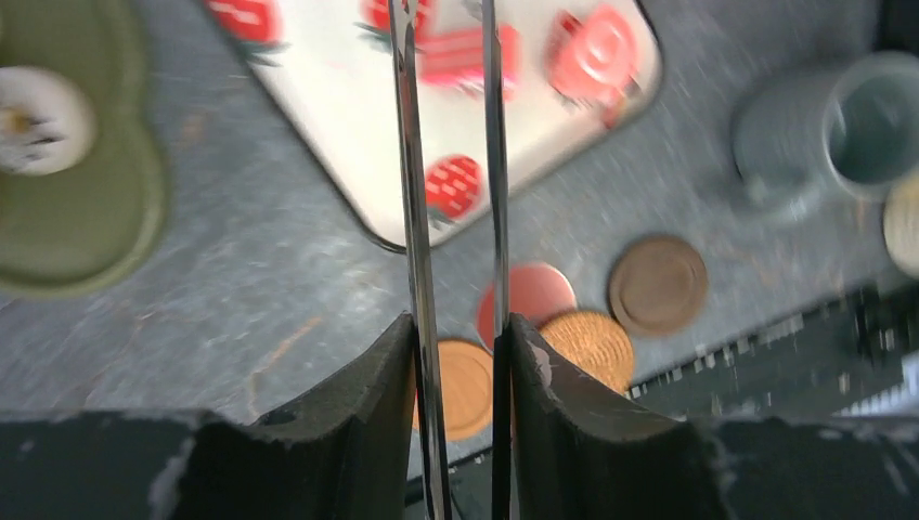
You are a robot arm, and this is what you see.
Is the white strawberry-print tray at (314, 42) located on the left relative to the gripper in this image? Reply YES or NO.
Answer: YES
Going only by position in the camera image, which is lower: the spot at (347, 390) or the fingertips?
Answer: the spot at (347, 390)
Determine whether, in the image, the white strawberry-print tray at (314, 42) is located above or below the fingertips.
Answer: above
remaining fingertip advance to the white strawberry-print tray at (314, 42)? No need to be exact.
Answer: 10 in
